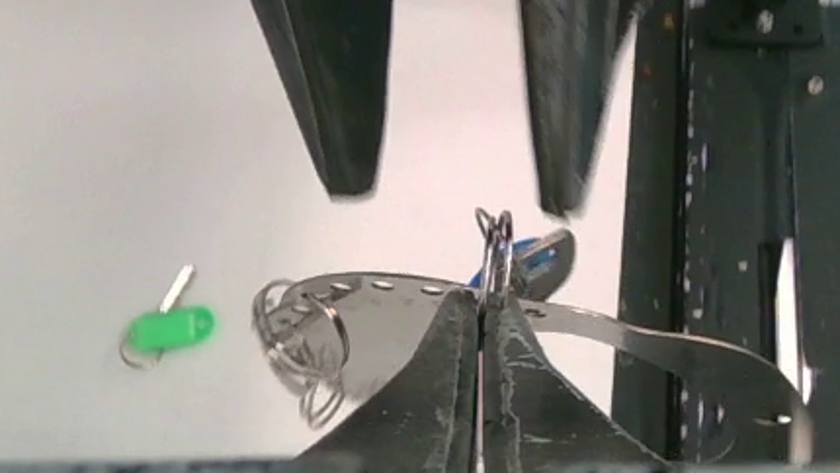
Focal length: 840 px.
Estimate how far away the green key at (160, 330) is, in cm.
47.0
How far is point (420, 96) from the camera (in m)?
0.539
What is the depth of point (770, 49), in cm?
52.9
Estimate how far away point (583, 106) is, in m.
0.124
